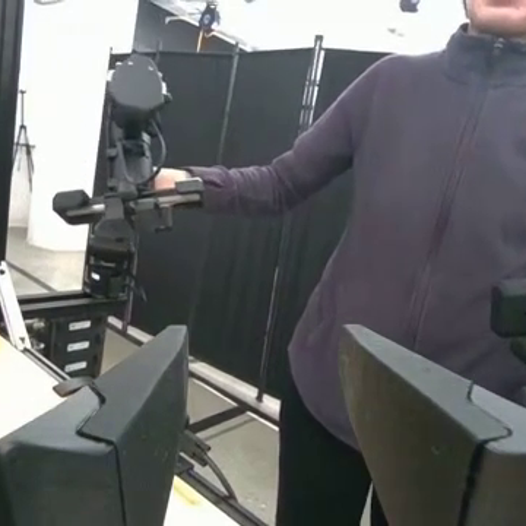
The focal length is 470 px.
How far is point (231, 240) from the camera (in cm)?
232.0
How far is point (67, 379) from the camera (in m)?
0.655
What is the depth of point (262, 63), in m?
2.127
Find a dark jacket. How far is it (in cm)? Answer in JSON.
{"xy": [475, 143], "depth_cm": 55.5}
